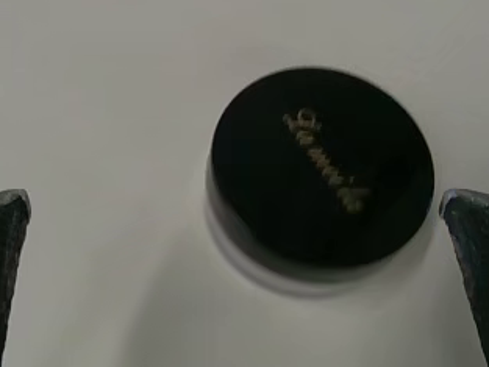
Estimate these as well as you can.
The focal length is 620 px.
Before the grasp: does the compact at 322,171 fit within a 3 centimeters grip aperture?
No
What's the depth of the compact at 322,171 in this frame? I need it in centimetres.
15.1
